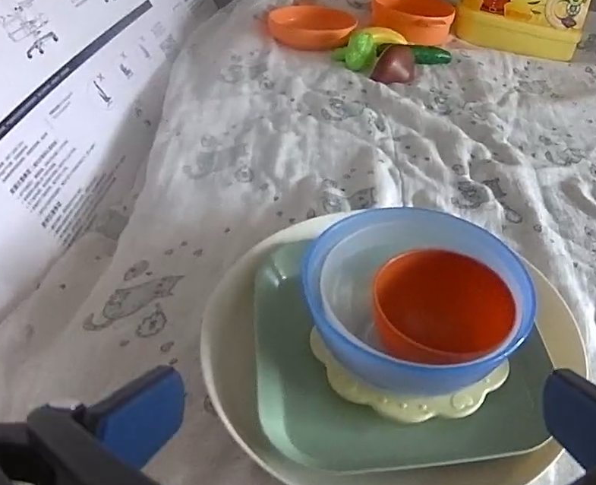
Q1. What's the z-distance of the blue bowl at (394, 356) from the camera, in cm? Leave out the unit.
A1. 23

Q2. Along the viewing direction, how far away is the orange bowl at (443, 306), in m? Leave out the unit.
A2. 0.26

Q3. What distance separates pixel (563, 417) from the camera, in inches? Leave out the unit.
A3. 5

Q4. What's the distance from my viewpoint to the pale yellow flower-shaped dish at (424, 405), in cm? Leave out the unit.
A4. 24

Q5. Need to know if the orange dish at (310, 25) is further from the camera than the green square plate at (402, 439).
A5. yes

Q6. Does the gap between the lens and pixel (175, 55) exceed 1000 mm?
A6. no

